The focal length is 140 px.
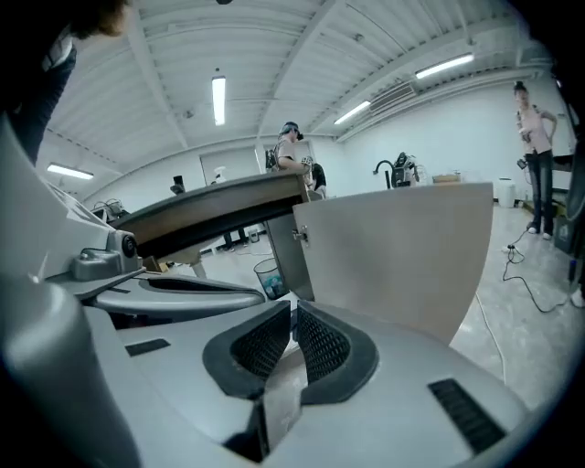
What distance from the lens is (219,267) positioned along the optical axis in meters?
2.073

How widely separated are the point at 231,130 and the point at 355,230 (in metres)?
4.198

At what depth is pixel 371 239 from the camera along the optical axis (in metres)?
0.199

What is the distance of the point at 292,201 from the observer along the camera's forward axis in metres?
0.353

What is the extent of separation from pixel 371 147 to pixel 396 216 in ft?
16.115

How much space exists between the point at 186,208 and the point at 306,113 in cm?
427.1

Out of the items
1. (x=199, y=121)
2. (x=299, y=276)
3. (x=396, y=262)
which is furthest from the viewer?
(x=199, y=121)

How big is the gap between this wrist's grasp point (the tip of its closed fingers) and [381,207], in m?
0.169

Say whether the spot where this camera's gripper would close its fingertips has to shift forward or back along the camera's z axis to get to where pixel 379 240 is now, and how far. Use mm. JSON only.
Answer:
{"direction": "forward", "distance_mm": 82}

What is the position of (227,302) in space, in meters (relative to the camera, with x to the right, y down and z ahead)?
(-0.043, 0.045, 0.080)

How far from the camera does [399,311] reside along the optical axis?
185 mm

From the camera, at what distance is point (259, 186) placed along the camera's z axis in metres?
0.300

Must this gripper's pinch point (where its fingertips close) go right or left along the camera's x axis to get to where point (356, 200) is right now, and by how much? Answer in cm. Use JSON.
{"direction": "right", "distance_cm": 10.4}

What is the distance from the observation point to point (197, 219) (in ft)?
0.816

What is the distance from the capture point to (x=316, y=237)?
0.315 metres

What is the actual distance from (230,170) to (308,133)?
2.709 metres

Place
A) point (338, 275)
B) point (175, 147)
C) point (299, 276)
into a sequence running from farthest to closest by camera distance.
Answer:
point (175, 147) → point (299, 276) → point (338, 275)

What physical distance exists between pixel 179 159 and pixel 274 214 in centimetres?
415.8

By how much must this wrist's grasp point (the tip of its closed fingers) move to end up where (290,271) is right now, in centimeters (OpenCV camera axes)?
(-0.8, 12.5, 54.0)

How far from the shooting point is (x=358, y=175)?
4.420 meters

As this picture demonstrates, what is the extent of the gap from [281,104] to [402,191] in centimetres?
371.9

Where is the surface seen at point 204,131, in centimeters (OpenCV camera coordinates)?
(-212.5, -245.0, 252.6)

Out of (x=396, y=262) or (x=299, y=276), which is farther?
(x=299, y=276)

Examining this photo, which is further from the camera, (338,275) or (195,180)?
(195,180)

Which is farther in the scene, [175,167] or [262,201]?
[175,167]

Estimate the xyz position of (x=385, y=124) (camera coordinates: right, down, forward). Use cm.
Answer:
(259.4, -307.8, 288.4)

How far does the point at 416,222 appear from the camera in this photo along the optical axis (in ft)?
0.448
